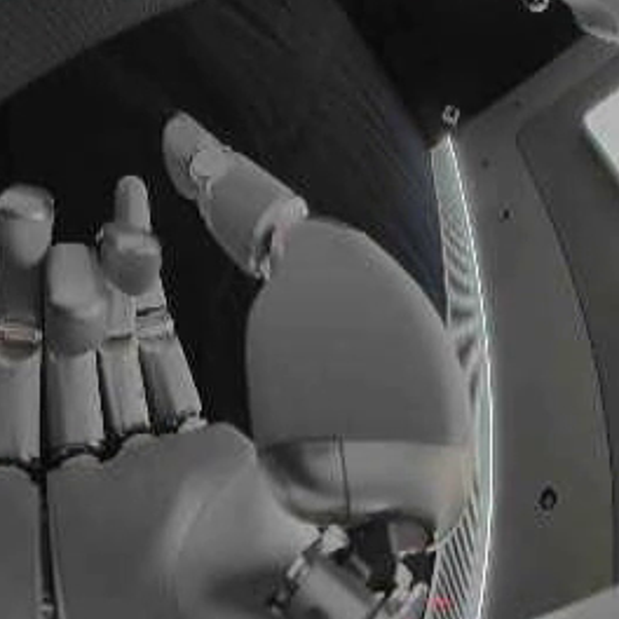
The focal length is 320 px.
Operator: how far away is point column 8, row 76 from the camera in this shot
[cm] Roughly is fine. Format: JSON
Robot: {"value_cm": 14}
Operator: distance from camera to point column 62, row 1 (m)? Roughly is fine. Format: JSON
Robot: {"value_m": 0.14}
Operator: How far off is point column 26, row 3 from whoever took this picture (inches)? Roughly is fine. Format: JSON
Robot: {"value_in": 4}
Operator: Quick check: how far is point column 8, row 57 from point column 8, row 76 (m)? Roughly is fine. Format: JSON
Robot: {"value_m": 0.02}
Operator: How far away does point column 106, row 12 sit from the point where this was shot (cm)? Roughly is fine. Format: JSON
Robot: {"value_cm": 22}
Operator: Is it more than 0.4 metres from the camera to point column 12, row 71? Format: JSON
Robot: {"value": false}
